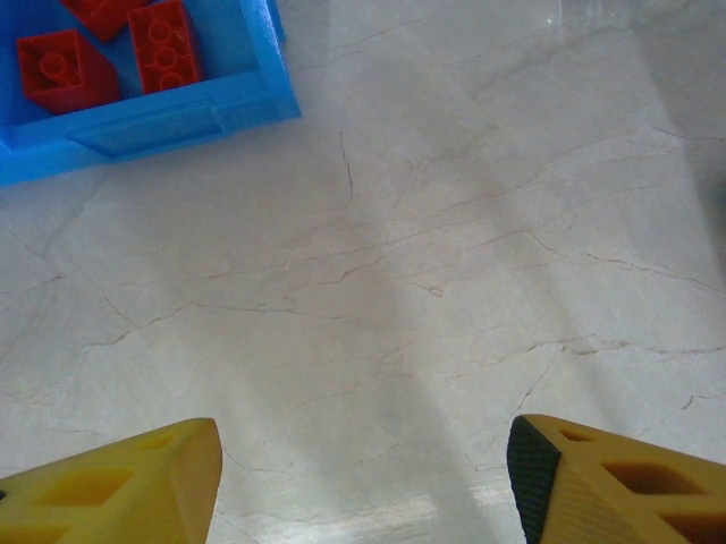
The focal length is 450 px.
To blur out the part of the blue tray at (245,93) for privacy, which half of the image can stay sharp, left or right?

right

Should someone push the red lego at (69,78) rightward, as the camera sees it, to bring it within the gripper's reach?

yes

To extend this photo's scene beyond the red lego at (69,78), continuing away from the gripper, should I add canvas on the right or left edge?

left

